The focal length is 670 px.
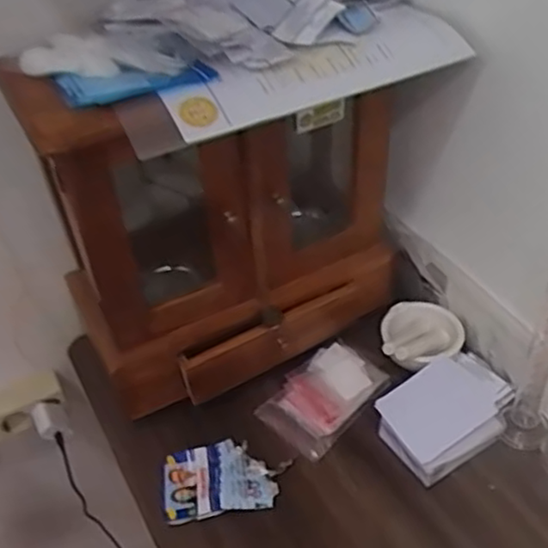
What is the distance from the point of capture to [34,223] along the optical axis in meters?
0.806

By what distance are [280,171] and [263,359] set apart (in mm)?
245

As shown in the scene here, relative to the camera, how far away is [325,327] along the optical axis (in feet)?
2.800

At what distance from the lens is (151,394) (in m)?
0.780

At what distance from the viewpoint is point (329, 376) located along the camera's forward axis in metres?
0.836

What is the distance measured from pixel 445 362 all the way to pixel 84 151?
1.590ft

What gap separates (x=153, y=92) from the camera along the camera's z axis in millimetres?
577

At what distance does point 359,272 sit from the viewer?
848 mm

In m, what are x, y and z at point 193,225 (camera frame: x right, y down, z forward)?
(-0.104, -0.063, 0.873)

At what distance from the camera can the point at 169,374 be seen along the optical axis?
0.766 metres

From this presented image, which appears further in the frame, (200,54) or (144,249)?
(144,249)

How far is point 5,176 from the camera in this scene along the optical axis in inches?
29.12

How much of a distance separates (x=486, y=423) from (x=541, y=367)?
0.086m

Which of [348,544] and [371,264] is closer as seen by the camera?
[348,544]

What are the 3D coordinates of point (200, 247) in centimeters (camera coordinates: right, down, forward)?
(-9.9, -3.6, 89.9)

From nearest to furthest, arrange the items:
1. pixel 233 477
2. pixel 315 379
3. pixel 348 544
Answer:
pixel 348 544 → pixel 233 477 → pixel 315 379

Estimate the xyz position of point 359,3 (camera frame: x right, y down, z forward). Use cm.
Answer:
(8.6, -27.4, 67.8)

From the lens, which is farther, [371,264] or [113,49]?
[371,264]

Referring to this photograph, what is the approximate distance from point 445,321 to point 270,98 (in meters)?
0.430

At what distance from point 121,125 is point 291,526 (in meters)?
0.434

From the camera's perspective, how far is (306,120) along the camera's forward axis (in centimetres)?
67.5

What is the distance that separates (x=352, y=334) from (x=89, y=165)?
447 millimetres

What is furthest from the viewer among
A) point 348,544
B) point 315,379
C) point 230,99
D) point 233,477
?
point 315,379
